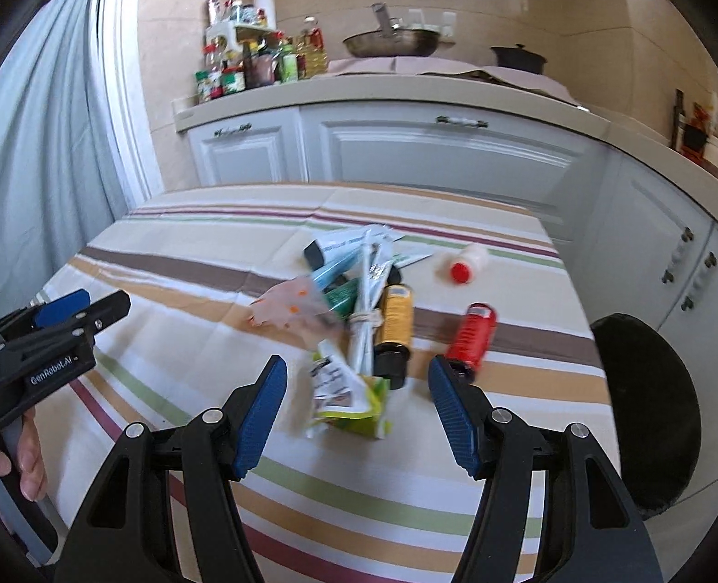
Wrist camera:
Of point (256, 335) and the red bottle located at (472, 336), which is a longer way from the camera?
Point (256, 335).
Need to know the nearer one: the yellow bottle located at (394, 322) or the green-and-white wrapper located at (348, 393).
The green-and-white wrapper.
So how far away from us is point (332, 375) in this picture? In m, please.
Around 0.132 m.
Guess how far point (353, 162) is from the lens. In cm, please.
Around 66.6 cm.
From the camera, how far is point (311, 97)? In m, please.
Around 0.549 m.
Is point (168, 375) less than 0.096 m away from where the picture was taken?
Nope.
